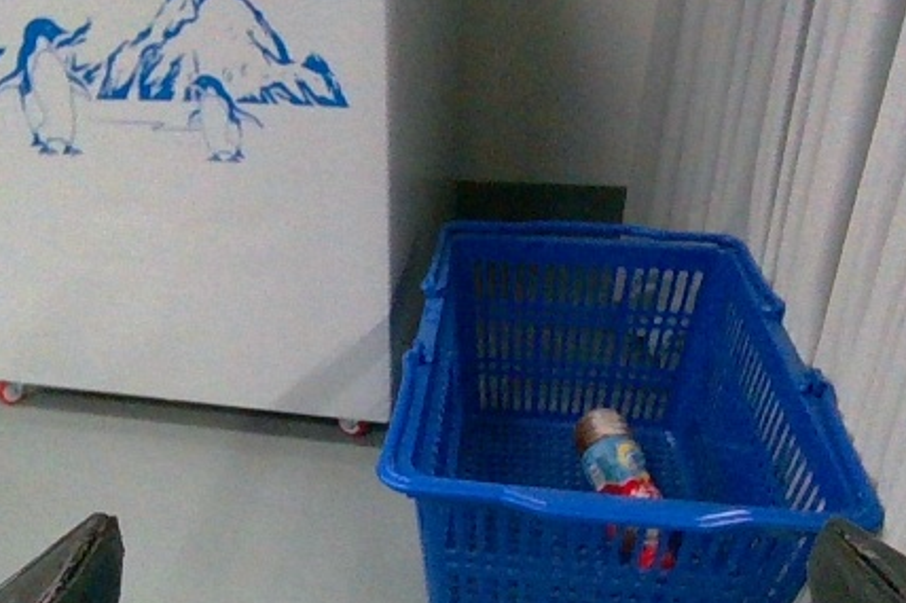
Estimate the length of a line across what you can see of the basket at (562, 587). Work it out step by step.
True span ≈ 32.8 cm
Edge pixels: (390, 428), (873, 487)
Span in the image = √((873 - 390)² + (487 - 428)²) = 487 px
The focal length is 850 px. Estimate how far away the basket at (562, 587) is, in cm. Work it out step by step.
Depth = focal length · true span / span in the image = 850 · 32.8 / 487 = 57.2 cm
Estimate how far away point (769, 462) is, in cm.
69.4
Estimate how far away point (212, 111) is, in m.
0.764
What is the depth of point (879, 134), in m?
0.552
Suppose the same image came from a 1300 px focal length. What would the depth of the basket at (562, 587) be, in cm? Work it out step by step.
Depth = focal length · true span / span in the image = 1300 · 32.8 / 487 = 87.6 cm
